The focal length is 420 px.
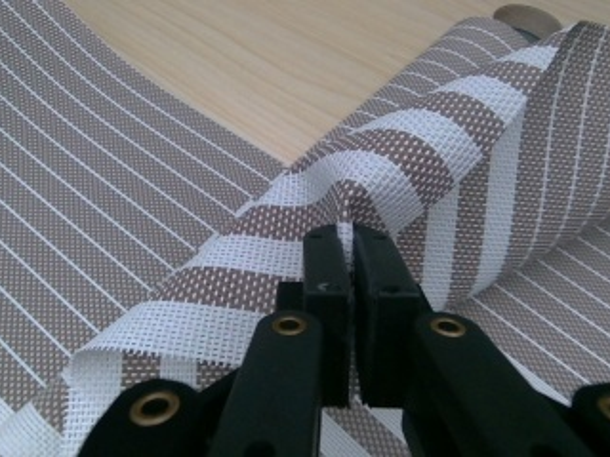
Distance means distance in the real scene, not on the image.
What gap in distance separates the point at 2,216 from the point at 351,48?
0.730 ft

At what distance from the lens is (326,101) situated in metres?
0.246

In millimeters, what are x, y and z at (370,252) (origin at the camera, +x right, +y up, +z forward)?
(14, -5, 89)

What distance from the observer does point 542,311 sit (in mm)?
185

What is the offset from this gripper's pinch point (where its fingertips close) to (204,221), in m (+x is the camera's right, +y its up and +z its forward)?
(-0.056, 0.010, 0.085)

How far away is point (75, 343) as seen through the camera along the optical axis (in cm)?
16.5

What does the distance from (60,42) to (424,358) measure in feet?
0.887

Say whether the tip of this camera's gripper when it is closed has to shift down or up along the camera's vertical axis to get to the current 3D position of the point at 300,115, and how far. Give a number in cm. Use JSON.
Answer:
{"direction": "up", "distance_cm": 7.2}

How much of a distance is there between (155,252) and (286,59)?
0.498 feet

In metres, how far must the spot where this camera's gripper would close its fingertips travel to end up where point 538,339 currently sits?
0.121

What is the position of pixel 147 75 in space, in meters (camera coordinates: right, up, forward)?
(-0.096, 0.093, 0.250)

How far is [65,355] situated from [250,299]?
112mm

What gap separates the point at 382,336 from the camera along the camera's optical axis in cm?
7.4

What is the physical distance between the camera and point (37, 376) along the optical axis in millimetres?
158

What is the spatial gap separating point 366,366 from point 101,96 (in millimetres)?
225

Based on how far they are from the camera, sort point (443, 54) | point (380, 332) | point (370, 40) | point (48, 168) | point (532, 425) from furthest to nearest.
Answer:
point (370, 40), point (443, 54), point (48, 168), point (380, 332), point (532, 425)

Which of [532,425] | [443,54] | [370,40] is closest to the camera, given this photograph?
[532,425]

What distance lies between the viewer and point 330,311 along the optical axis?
7.6cm

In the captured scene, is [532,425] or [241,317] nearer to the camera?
[532,425]

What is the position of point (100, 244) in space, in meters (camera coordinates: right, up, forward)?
(-0.094, -0.007, 0.188)

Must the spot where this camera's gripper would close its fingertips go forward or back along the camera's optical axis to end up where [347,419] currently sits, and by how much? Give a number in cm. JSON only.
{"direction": "forward", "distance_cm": 2.7}

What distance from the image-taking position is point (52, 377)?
15.8 cm

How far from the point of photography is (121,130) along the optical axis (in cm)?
22.3

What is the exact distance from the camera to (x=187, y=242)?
0.626 ft

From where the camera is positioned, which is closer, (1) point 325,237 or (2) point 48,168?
(1) point 325,237

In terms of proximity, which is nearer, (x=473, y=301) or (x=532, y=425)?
(x=532, y=425)

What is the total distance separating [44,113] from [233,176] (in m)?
0.112
